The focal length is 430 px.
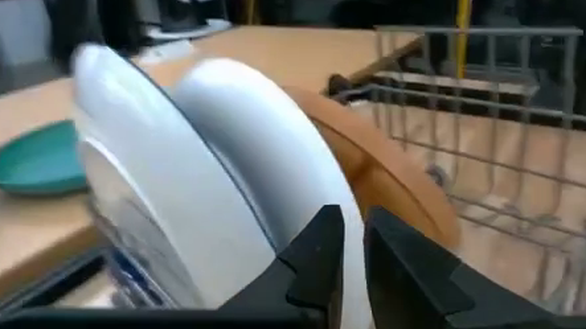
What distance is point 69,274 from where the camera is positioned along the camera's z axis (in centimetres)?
40.6

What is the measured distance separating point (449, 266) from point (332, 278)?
0.020 m

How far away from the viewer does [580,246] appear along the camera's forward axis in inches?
14.78

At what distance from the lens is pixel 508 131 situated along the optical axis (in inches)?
23.22

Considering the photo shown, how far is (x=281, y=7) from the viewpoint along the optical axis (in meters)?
2.160

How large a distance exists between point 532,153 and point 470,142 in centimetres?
7.8

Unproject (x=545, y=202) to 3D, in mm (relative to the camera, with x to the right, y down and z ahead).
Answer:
(261, 39, 435)

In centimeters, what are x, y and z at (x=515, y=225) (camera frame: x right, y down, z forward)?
(21.5, 5.9, 41.1)

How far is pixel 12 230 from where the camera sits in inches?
18.50

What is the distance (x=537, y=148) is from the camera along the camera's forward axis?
1.763 ft

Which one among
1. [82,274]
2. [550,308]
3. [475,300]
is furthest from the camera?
[82,274]

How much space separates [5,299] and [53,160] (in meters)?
0.284

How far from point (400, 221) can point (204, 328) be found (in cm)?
6.6

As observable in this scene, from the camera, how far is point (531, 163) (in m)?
0.508

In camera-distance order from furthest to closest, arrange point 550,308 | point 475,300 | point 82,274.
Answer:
point 82,274 → point 550,308 → point 475,300

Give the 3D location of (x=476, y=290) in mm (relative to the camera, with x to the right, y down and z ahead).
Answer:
(27, 18, 63)

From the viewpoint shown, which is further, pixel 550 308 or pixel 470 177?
pixel 470 177

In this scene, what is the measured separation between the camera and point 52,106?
33.68 inches

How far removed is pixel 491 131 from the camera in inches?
23.37

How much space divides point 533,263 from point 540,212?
81 millimetres

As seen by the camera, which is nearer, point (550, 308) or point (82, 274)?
point (550, 308)

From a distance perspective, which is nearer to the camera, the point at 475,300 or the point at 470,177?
the point at 475,300
